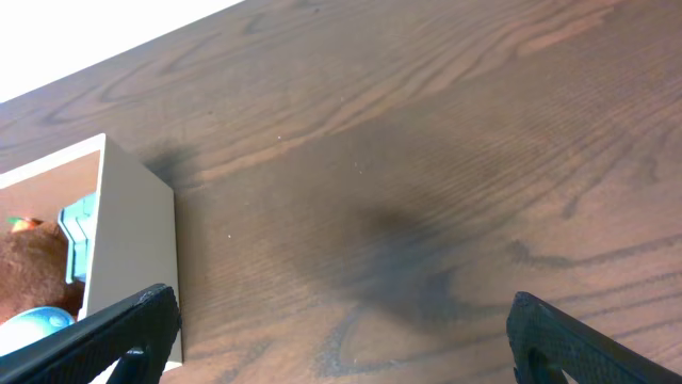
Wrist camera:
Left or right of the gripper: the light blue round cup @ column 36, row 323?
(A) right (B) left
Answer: B
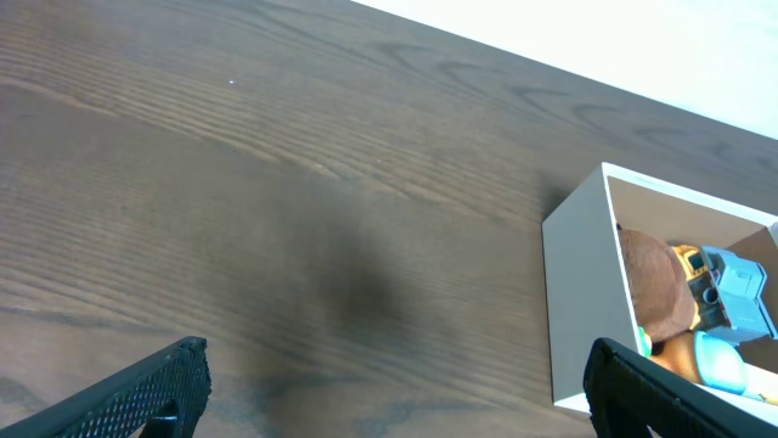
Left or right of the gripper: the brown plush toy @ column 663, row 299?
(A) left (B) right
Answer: B
